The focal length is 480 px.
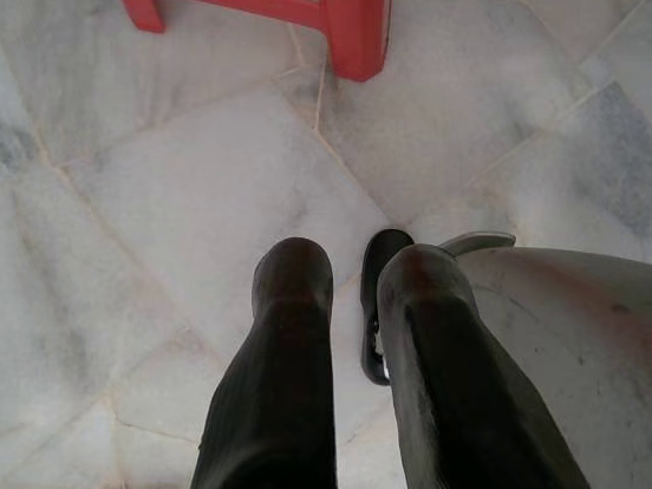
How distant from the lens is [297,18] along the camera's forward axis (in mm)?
517

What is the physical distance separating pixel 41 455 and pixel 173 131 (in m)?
0.484

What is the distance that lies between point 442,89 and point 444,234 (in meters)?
0.192

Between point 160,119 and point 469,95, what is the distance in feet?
1.354

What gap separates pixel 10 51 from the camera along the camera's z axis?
2.133 ft

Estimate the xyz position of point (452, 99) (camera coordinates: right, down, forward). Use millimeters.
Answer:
(167, -191, 634)

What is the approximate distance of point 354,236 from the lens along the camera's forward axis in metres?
0.635

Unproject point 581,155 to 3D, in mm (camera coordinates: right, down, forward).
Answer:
(336, -118, 632)

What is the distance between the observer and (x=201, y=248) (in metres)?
0.640

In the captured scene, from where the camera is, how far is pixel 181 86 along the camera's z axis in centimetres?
63.9

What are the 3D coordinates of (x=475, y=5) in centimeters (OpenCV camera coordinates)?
(19.7, -31.6, 63.4)

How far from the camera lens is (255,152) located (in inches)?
25.08

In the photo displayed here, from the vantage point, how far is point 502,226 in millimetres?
632

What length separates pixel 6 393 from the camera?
0.654m

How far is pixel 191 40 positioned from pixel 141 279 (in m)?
0.327

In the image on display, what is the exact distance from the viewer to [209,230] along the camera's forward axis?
640 mm

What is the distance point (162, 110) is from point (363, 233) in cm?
31.5

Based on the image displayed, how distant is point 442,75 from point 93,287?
54.8 cm
